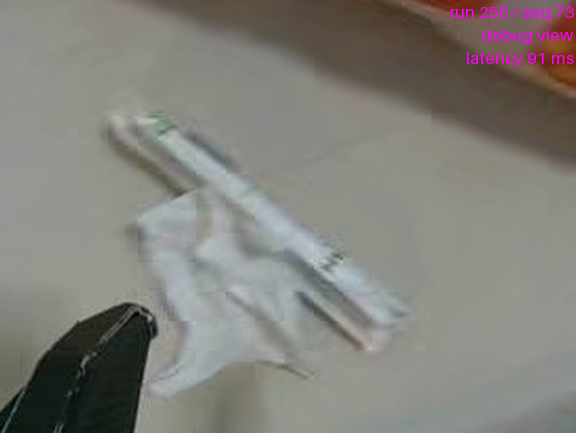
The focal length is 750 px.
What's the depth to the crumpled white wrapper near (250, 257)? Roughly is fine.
about 324 mm

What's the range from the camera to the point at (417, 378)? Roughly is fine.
about 319 mm

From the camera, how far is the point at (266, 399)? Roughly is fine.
about 315 mm

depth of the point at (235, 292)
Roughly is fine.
about 320 mm

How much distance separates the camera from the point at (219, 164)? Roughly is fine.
about 332 mm

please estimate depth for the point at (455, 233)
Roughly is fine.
about 330 mm

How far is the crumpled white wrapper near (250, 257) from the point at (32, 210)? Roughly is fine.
about 97 mm

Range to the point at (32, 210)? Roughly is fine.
about 328 mm

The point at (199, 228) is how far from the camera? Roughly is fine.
about 326 mm

